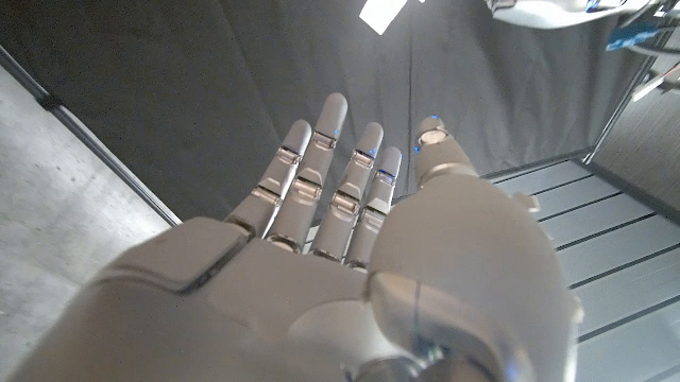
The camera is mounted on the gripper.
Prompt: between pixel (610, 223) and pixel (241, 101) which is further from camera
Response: pixel (610, 223)

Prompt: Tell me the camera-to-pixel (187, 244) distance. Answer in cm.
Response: 6.5 cm

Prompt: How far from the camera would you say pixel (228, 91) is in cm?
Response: 54.3 cm

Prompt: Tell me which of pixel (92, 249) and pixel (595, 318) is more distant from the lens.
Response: pixel (595, 318)

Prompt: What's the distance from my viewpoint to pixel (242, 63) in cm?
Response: 51.2 cm

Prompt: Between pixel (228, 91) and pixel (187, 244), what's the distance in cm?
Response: 57.9 cm

